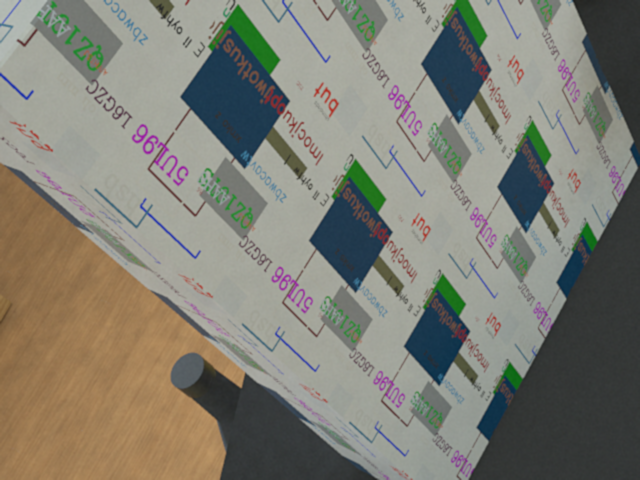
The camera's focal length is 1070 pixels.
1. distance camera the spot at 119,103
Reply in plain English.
About 292 millimeters.
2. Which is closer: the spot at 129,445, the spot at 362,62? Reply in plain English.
The spot at 362,62 is in front.
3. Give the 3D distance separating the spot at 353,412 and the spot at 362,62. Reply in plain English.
They're about 132 millimeters apart.
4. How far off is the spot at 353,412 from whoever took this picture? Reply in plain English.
Close to 403 millimeters.
